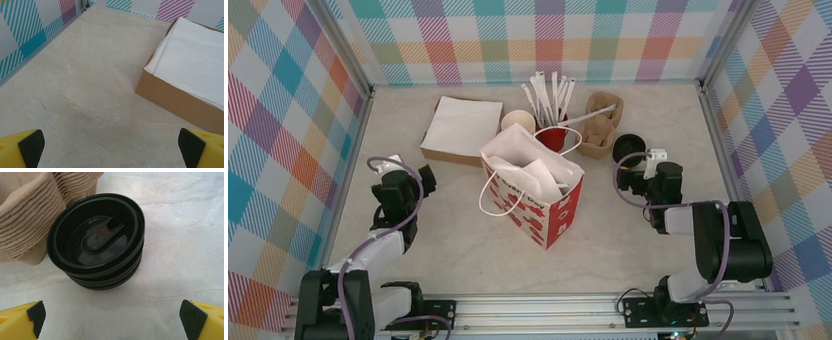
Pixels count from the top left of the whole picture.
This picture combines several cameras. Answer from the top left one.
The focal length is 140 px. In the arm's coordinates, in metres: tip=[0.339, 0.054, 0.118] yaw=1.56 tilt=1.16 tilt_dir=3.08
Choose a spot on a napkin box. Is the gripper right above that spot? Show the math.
Napkin box: at (190, 73)
Where the gripper would land: (102, 164)
Offset right in the picture ≈ 0.119 m
Offset up in the picture ≈ 0.103 m
Picture right, in the arm's axes = (cos(yaw), sin(yaw)) = (cos(1.56), sin(1.56)) = (0.011, 1.000)
Picture up, in the arm's axes = (-sin(yaw), cos(yaw)) = (-1.000, 0.011)
Move = offset right × picture right + offset up × picture up = 0.119 × (0.011, 1.000) + 0.103 × (-1.000, 0.011) = (-0.102, 0.120) m
New position = tip + move = (0.339, 0.054) + (-0.102, 0.120) = (0.237, 0.174) m
Length of the move = √((-0.102)² + 0.120²) = 0.157 m
Lined up (within 0.02 m)? 0.157 ≥ 0.02, so no
